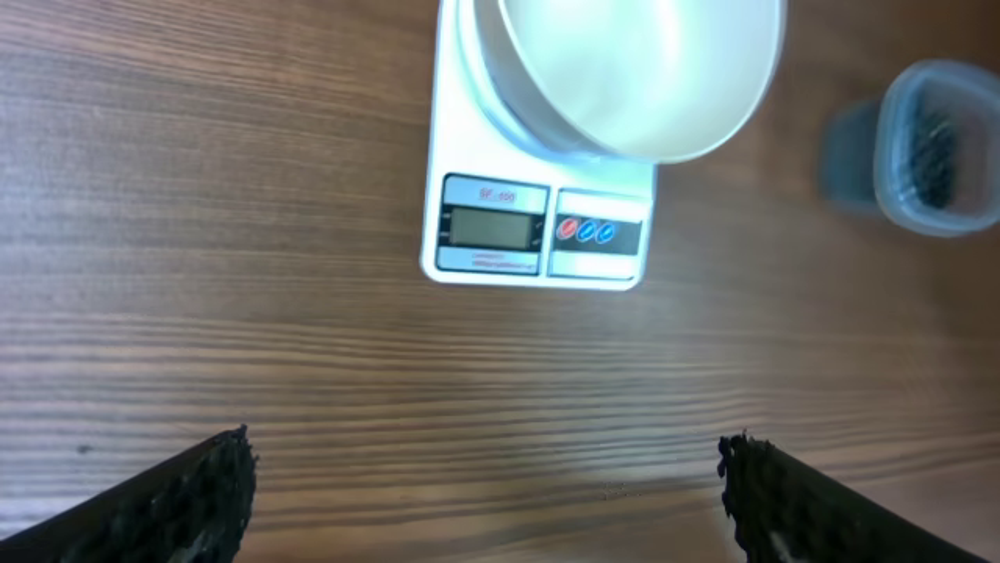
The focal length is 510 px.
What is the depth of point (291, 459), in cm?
28.1
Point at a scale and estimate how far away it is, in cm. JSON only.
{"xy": [536, 210], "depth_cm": 30.5}
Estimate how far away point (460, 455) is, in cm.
32.1
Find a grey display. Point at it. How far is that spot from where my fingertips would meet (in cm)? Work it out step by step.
Where the fingertips would meet: at (496, 462), depth ~ 9.5 cm
Grey display: at (488, 229), depth ~ 29.5 cm
Ahead = object depth - fingertip depth = 29.5 - 9.5 = 20.0 cm
Right of the fingertips ~ -0.7 cm
Down from the fingertips ~ -6.5 cm
Straight-line distance = sqrt(ahead**2 + right**2 + down**2) = sqrt(20.0**2 + (-0.7)**2 + (-6.5)**2) = 21.0 cm
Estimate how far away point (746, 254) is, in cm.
40.6
